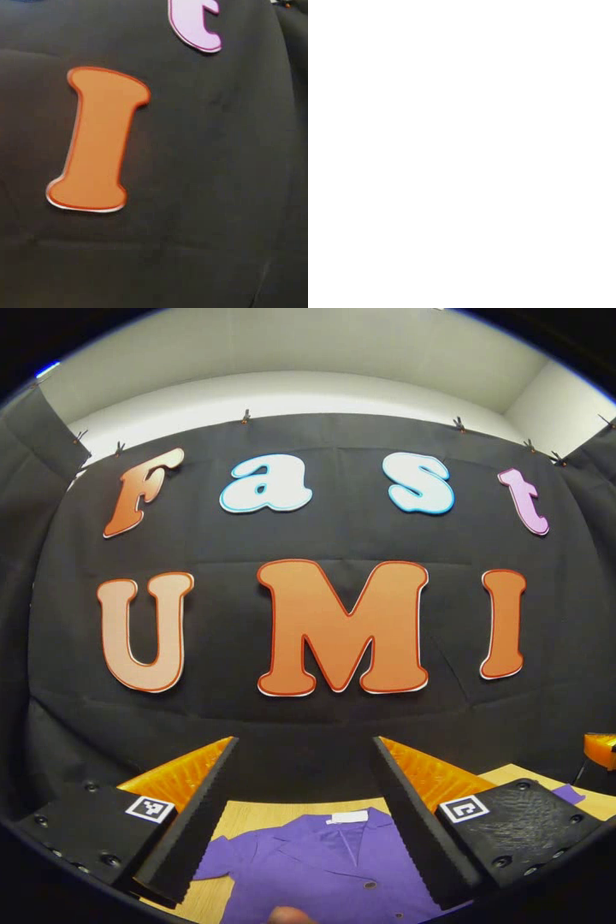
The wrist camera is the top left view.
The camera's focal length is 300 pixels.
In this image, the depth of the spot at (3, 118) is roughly 442 millimeters.
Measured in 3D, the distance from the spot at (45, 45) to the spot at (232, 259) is 705 millimeters.
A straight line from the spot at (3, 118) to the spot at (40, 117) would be 63 millimeters long.
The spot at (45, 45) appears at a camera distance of 474 millimeters.
